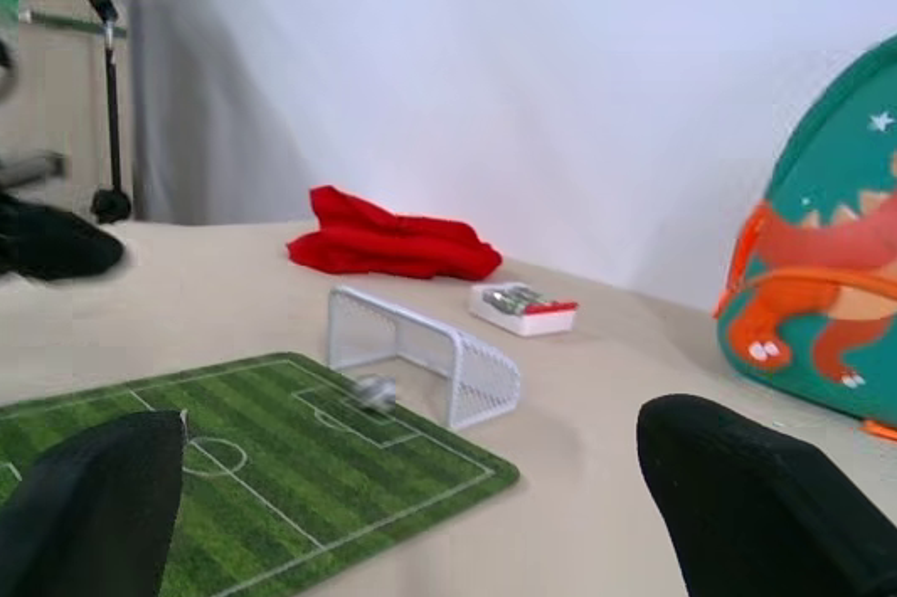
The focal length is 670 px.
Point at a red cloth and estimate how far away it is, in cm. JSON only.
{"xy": [359, 239], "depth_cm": 69.6}
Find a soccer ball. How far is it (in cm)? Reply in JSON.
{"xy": [374, 390], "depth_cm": 38.3}
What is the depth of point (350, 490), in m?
0.293
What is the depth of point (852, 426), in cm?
43.1
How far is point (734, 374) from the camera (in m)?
0.507
